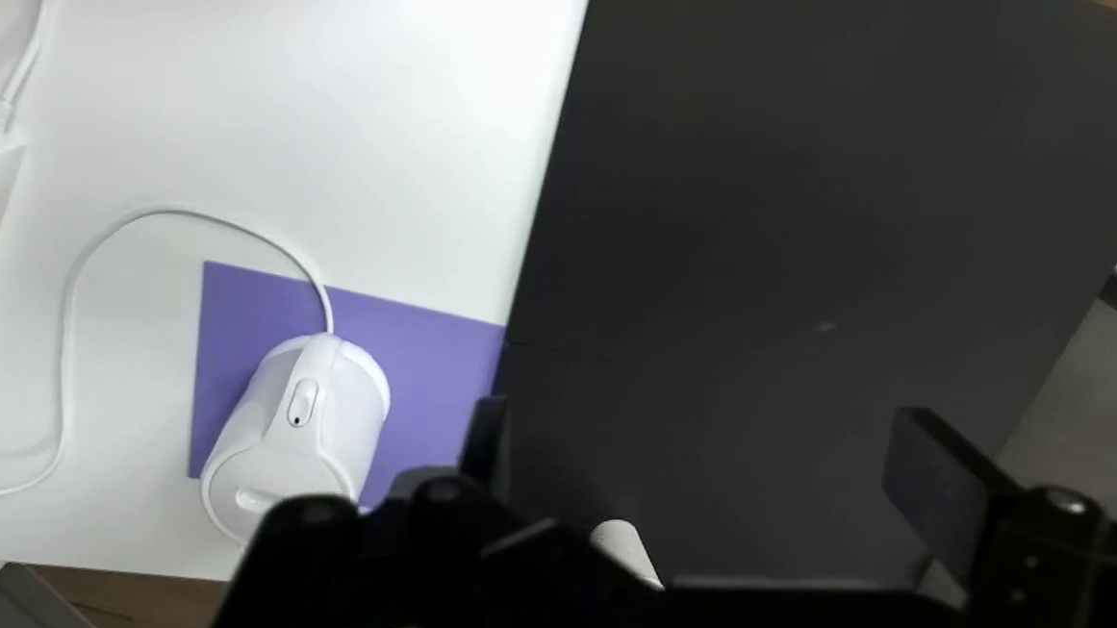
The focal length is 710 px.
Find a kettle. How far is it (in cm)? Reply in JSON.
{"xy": [278, 470], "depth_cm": 54.8}
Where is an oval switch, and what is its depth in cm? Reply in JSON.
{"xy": [301, 402], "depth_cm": 54.3}
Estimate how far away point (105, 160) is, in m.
0.616
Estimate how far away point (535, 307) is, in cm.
70.8
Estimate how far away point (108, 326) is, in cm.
68.2
